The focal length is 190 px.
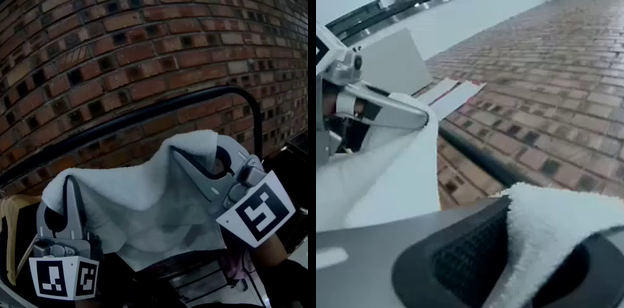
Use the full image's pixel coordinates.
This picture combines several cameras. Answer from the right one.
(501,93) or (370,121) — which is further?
(501,93)

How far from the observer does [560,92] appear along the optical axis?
0.60m

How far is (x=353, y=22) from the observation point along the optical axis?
1.71m

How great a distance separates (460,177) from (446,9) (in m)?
2.40

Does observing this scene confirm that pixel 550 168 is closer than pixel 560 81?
Yes

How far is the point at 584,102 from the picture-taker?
1.680 ft

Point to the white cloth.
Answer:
[555, 226]

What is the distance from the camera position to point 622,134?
1.240 feet

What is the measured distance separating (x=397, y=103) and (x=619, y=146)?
467 mm

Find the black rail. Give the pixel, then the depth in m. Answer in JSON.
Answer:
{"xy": [478, 157], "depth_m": 0.574}

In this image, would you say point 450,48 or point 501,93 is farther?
point 450,48

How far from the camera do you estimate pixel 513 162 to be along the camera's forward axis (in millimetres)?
500

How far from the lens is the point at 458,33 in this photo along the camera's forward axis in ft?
7.26

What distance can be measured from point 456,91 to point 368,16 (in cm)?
176.7

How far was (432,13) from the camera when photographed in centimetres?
198.4

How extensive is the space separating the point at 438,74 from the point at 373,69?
19.83 inches

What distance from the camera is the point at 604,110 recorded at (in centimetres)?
45.1

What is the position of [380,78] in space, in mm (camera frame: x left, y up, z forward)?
(584, 445, 1135)

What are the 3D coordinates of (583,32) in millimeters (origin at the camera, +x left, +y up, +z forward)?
(-711, 774, 903)
